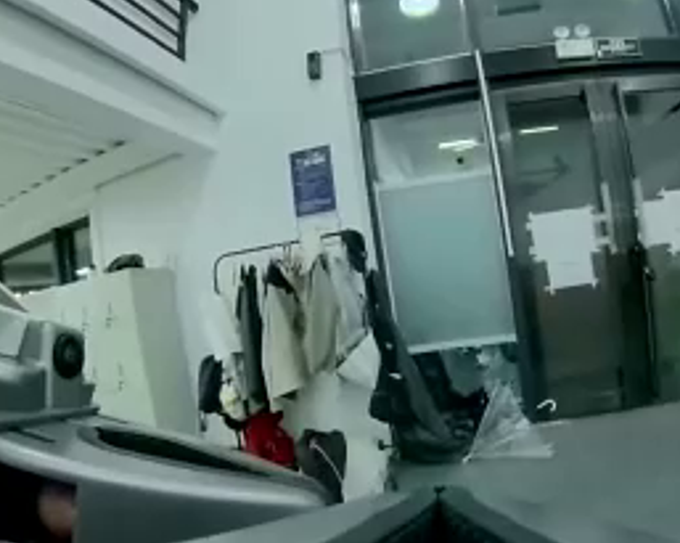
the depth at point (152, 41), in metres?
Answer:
2.55
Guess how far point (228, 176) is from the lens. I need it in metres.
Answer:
2.91
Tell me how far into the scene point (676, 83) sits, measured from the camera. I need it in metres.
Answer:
2.14
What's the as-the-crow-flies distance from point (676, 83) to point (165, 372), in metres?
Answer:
4.29
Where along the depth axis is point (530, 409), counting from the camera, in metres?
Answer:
2.46
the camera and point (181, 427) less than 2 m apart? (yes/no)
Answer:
No.
